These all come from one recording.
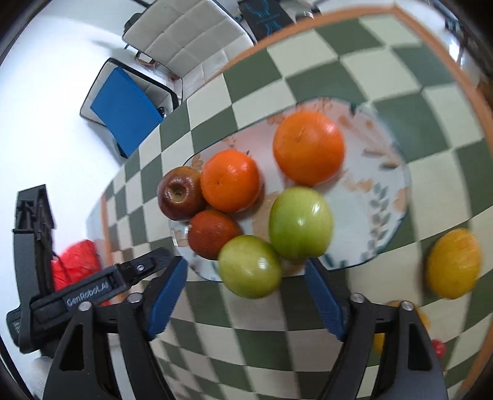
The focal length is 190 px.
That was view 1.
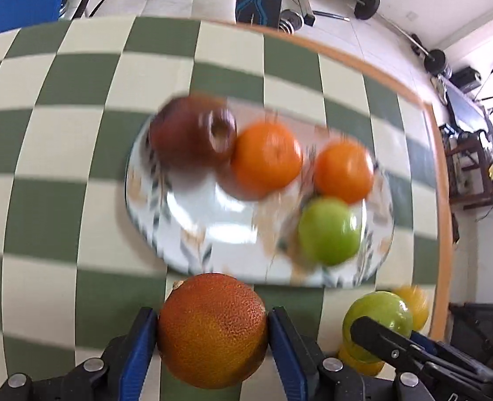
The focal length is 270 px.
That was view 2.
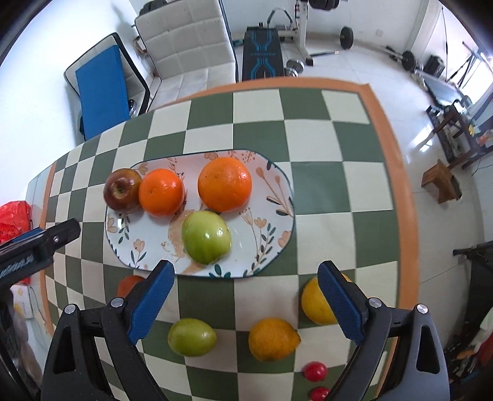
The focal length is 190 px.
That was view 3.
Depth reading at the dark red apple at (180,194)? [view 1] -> 19.3cm
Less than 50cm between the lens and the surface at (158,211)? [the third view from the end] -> Yep
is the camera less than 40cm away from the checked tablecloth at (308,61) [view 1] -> Yep
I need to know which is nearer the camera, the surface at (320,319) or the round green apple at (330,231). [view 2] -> The round green apple at (330,231)
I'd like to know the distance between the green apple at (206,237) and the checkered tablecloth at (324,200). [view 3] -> 16.0cm
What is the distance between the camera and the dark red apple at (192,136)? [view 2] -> 18.1cm
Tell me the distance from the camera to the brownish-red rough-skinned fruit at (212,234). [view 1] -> 17.6cm
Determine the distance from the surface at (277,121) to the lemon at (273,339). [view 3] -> 30.0cm
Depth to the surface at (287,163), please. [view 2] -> 21.6cm
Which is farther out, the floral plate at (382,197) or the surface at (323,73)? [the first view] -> The surface at (323,73)
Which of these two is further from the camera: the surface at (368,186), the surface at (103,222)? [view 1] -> The surface at (103,222)
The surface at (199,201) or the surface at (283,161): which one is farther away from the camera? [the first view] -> The surface at (199,201)
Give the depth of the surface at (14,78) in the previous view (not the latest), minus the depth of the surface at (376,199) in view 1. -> 5.7cm
